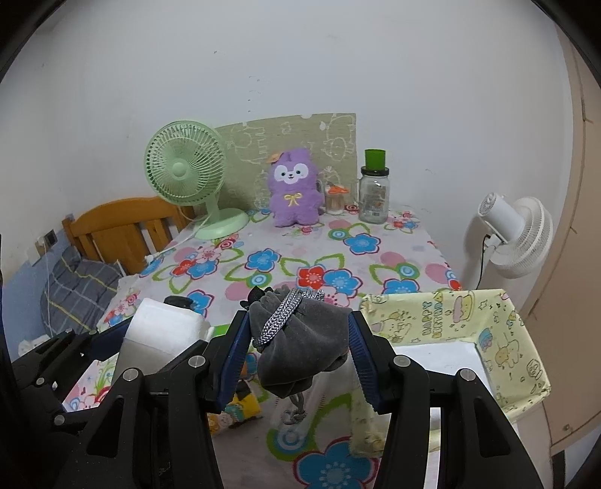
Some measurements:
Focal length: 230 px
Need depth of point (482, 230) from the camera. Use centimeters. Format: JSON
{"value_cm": 68.7}
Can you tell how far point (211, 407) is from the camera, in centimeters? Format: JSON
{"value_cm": 6.2}
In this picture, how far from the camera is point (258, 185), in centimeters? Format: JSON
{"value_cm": 70.6}
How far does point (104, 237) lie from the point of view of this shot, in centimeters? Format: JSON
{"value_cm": 81.7}
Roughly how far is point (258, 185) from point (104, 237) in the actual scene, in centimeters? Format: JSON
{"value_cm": 82.5}
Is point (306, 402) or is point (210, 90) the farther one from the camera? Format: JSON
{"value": "point (210, 90)"}
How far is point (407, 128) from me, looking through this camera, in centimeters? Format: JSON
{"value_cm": 55.2}
